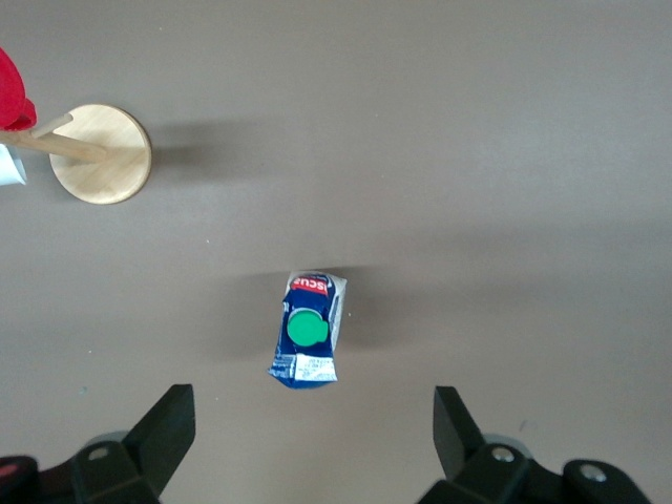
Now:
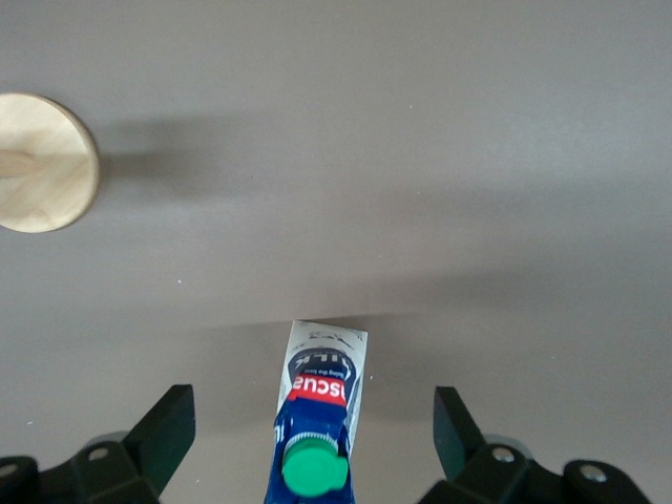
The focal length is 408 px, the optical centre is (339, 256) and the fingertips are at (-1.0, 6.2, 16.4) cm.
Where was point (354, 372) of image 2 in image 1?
[333, 288]
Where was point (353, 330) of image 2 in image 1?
[335, 276]
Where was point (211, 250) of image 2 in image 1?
[232, 218]
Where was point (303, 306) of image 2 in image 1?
[300, 260]
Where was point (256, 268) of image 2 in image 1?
[265, 231]
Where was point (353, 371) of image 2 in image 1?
[333, 286]
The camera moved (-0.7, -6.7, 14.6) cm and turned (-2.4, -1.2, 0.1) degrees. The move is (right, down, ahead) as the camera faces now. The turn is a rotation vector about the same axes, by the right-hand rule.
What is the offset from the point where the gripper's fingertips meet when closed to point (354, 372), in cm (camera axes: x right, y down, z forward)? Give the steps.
In image 1: (333, 288)
Lens distortion: small
With the camera's turn undone = (333, 288) rotated by (2.4, 1.2, -0.1) degrees = (342, 271)
Parallax in y = 271 − 372 = -101 px
Pixels from centre = 271 − 256 = 15 px
Depth = (focal length × move down − pixels from centre × move ahead) / parallax = (408 × (-6.7) − 15 × 14.6) / (-101) = (-2733.6 − 219) / (-101) = -2952.6 / (-101) = 29.2 cm
Right of the camera = (x − centre x) × depth / focal length = (354 − 339) × 29.2 / 408 = 1.1 cm
Down from the camera = (y − centre y) × depth / focal length = (372 − 256) × 29.2 / 408 = 8.3 cm
From the fingertips = (right, down, depth) − fingertips = (1.1, 8.3, 29.2) − (-1.0, 6.2, 16.4) = (2.1, 2.1, 12.8) cm
If I closed now, would that point be between the fingertips? no
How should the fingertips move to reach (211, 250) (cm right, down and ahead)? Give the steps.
In image 1: (232, 218)
Lens distortion: small
With the camera's turn undone = (232, 218) rotated by (2.4, 1.2, -0.1) degrees = (241, 201)
Parallax in y = 201 − 250 = -49 px
Pixels from centre = 201 − 256 = -55 px
Depth = (focal length × move down − pixels from centre × move ahead) / parallax = (408 × (-6.7) − (-55) × 14.6) / (-49) = (-2733.6 − (-803)) / (-49) = -1930.6 / (-49) = 39.4 cm
Right of the camera = (x − centre x) × depth / focal length = (211 − 339) × 39.4 / 408 = -12.4 cm
Down from the camera = (y − centre y) × depth / focal length = (250 − 256) × 39.4 / 408 = -0.6 cm
From the fingertips = (right, down, depth) − fingertips = (-12.4, -0.6, 39.4) − (-1.0, 6.2, 16.4) = (-11.4, -6.8, 23.0) cm
If I closed now, would that point be between the fingertips? no
